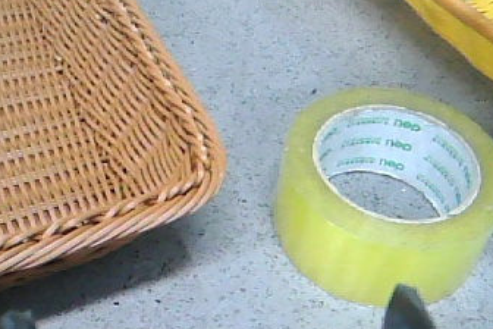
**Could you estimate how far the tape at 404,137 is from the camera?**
Depth: 38.9 cm.

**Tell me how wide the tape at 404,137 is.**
roughly 10.1 cm

